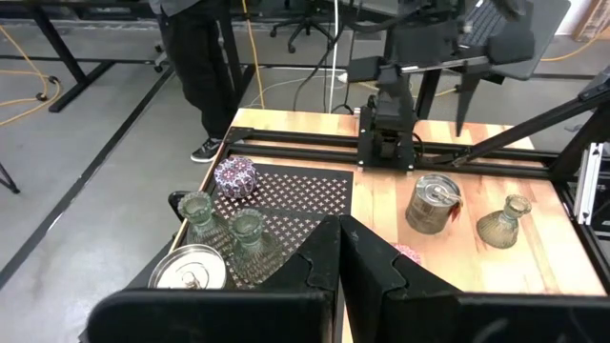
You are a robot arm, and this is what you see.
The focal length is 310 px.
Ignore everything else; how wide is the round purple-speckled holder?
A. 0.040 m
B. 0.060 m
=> B. 0.060 m
